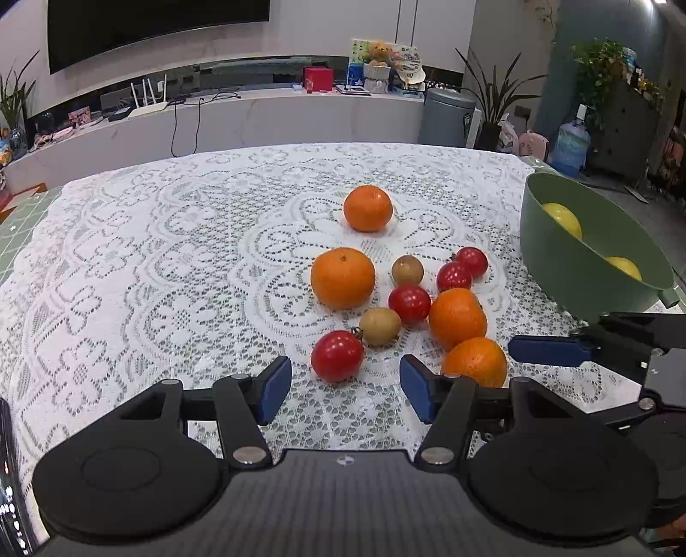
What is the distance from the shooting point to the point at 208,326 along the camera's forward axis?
0.719 ft

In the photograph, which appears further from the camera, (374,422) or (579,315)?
(579,315)

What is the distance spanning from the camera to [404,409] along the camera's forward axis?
0.609ft

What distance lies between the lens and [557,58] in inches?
59.55

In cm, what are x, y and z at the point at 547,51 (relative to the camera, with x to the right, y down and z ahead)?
(146.1, -169.8, 147.5)

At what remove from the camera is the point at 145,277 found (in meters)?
0.247

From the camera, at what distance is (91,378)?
6.74 inches

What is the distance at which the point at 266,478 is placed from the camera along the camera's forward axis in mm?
53

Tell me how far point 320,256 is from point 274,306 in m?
0.051

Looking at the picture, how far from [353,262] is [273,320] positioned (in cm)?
7.1

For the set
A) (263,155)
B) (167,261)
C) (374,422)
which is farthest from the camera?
(263,155)

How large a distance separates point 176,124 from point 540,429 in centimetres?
161.2

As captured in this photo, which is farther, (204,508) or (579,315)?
(579,315)

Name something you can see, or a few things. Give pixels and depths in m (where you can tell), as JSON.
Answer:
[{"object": "small red cherry tomato", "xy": [338, 355], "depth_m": 0.184}, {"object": "white lace tablecloth", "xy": [128, 265]}]

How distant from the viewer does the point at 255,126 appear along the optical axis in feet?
4.389

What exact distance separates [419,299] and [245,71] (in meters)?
1.728

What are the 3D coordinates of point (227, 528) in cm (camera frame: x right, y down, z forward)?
(-1.9, 4.0, 3.9)

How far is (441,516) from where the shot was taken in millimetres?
43
